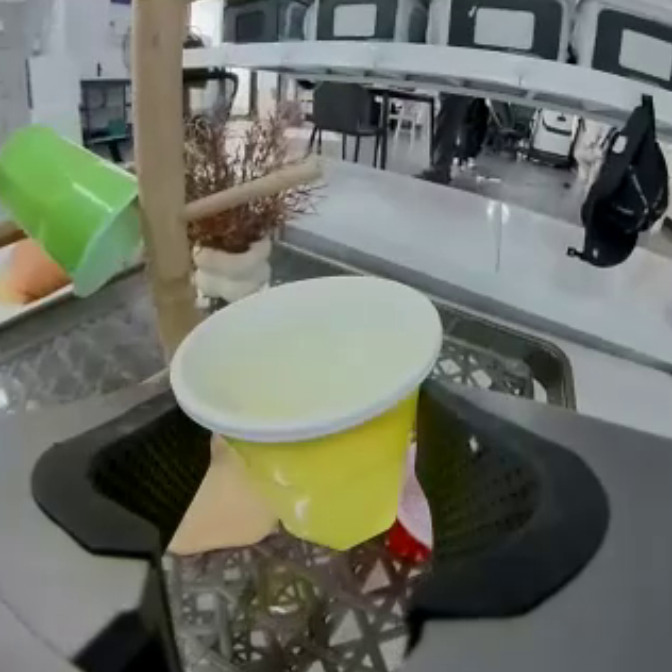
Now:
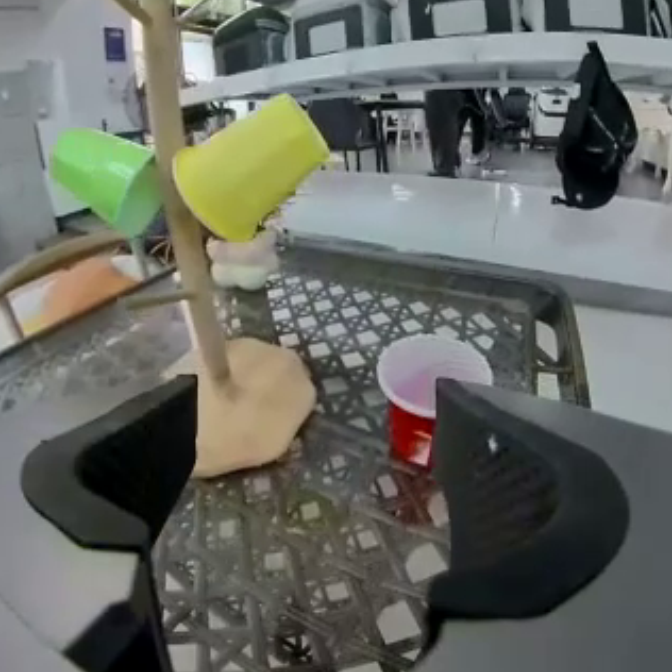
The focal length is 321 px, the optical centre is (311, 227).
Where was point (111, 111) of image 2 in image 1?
[108, 55]
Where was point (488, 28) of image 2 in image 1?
[532, 48]
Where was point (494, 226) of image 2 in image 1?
[496, 264]
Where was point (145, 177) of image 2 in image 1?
[124, 218]
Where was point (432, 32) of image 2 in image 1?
[472, 40]
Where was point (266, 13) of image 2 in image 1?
out of view
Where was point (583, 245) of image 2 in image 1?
[583, 297]
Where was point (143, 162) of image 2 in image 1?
[123, 202]
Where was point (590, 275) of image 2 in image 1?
[583, 327]
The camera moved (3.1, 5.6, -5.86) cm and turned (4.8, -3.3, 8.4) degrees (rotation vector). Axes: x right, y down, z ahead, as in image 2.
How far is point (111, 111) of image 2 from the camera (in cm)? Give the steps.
Match in image 1: (108, 55)
Lens distortion: too large to triangulate
Depth by eye ≈ 360.8 cm
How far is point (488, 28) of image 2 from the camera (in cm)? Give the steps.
Match in image 1: (532, 48)
Lens distortion: too large to triangulate
Depth by eye ≈ 58.5 cm
